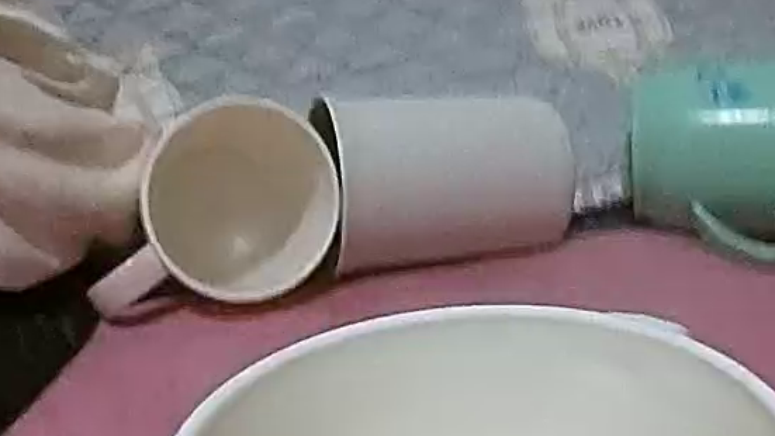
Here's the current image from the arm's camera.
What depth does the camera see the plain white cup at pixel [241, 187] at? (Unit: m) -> 0.349 m
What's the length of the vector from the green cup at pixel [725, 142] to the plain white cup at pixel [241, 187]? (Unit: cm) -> 21.7 cm
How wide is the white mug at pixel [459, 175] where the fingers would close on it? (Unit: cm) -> 7.0 cm
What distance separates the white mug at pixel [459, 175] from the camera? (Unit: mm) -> 366 mm
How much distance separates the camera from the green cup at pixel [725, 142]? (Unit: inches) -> 15.3 in
